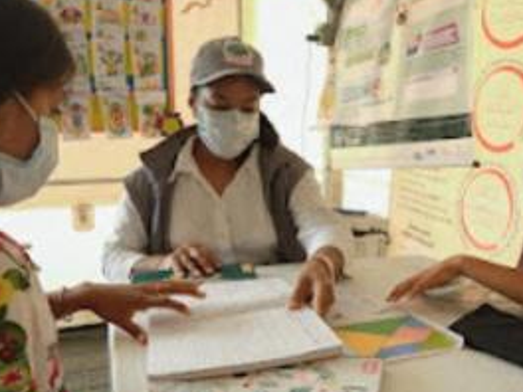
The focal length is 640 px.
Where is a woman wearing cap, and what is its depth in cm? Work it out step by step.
Location: (228, 191)
Edge pixels: (193, 62), (294, 305)
Span in the image = sqrt((294 - 193)**2 + (305 - 62)**2) = 263 px
Actual span ~ 66.8 cm
Distance from the camera = focal length * actual span / span in the image = 640 * 66.8 / 263 = 162.6 cm
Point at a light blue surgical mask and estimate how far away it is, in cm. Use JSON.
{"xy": [22, 171], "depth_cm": 80.1}
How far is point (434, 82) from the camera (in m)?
2.28
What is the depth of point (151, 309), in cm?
102.3
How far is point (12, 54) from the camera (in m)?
0.69
